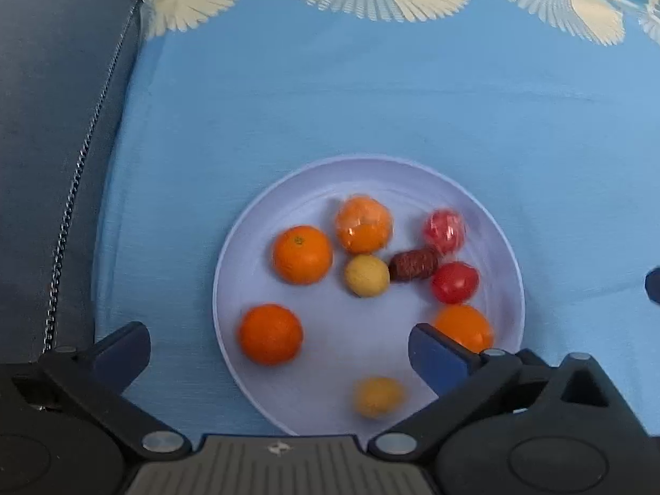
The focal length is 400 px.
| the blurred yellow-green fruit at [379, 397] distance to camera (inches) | 9 |
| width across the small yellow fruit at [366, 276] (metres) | 0.03 |
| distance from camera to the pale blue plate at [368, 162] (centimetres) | 28 |
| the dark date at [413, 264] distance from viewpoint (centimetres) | 25 |
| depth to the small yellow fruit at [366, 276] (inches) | 10 |
